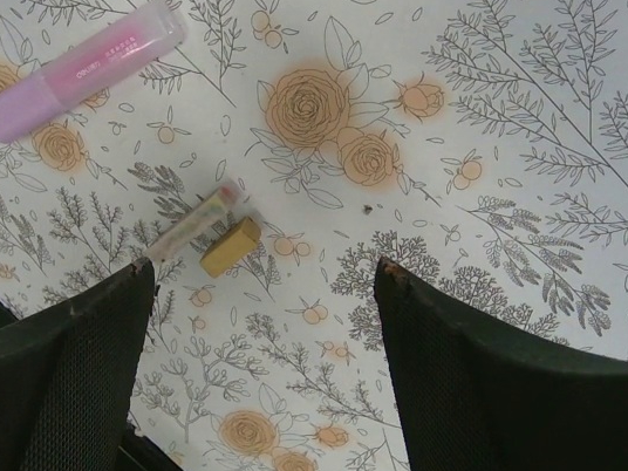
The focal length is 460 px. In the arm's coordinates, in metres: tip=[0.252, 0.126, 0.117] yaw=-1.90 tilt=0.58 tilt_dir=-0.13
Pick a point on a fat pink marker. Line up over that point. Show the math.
Fat pink marker: pixel (145, 33)
Where the gripper would land: (291, 184)
Error right in the picture ≈ -0.069 m
Error up in the picture ≈ 0.077 m
Picture right, in the arm's axes = (cos(yaw), sin(yaw)) = (cos(-1.90), sin(-1.90)) = (-0.323, -0.946)
Picture up, in the arm's axes = (-sin(yaw), cos(yaw)) = (0.946, -0.323)
Move = error right × picture right + error up × picture up = -0.069 × (-0.323, -0.946) + 0.077 × (0.946, -0.323) = (0.095, 0.040) m
Target = tip + move = (0.252, 0.126) + (0.095, 0.040) = (0.347, 0.166) m
Length of the move = √(0.095² + 0.040²) = 0.103 m
Lined up already (within 0.02 m)? 0.103 ≥ 0.02, so no
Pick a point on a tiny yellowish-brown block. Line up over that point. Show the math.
Tiny yellowish-brown block: pixel (239, 243)
Where the gripper would land: (291, 184)
Error right in the picture ≈ -0.025 m
Error up in the picture ≈ -0.026 m
Picture right, in the arm's axes = (cos(yaw), sin(yaw)) = (cos(-1.90), sin(-1.90)) = (-0.323, -0.946)
Picture up, in the arm's axes = (-sin(yaw), cos(yaw)) = (0.946, -0.323)
Move = error right × picture right + error up × picture up = -0.025 × (-0.323, -0.946) + (-0.026) × (0.946, -0.323) = (-0.017, 0.032) m
Target = tip + move = (0.252, 0.126) + (-0.017, 0.032) = (0.235, 0.158) m
Length of the move = √((-0.017)² + 0.032²) = 0.036 m
Lined up already (within 0.02 m)? 0.036 ≥ 0.02, so no
